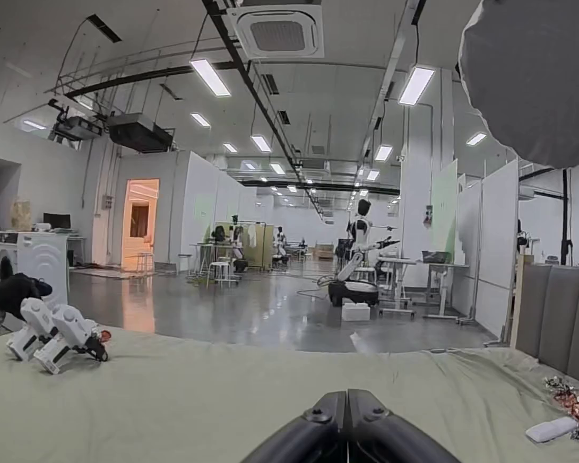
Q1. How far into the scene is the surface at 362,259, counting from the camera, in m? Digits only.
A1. 4.12

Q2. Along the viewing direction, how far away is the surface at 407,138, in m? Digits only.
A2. 5.88

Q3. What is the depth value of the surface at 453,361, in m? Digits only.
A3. 0.83

